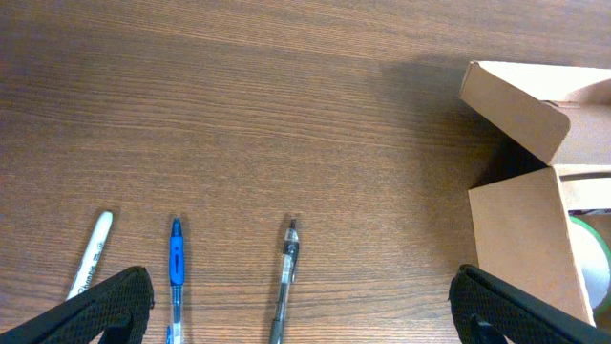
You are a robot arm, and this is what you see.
Report the distance the blue pen located at (177, 278) lies ahead of the fingertips along the gripper's heading.
5 in
How far is the black pen located at (287, 272) from my fingertips?
8 in
Should the TCP slide left or right to align with the blue pen located at (177, 278)?
left
distance left right from fingers to the white marker located at (91, 268)?
7 in to the left
In gripper-forward terms, how far away is the white marker located at (91, 268) from the tips?
5 in
